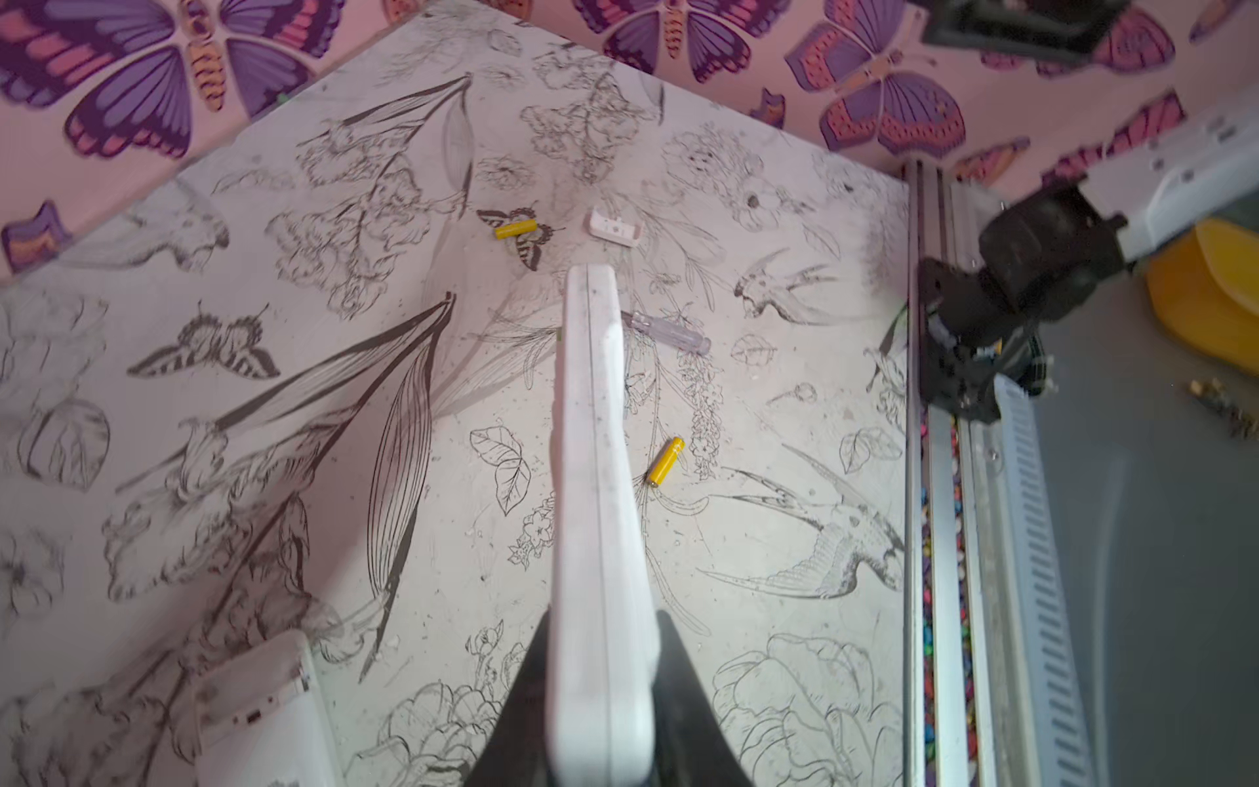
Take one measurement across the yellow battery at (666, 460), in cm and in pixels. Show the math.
True span ≈ 4.2 cm
Edges: (651, 484), (681, 439)
Span in pixels = √((681 - 651)² + (484 - 439)²) = 54 px
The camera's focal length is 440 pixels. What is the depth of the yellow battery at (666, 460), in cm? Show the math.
Distance from the camera = focal length × true span / span in pixels = 440 × 4.2 / 54 = 34.2 cm
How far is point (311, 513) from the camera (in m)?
0.294
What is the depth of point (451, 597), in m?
0.284
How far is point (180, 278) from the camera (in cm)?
35.8
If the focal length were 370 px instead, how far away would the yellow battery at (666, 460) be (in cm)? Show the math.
Distance from the camera = focal length × true span / span in pixels = 370 × 4.2 / 54 = 28.8 cm
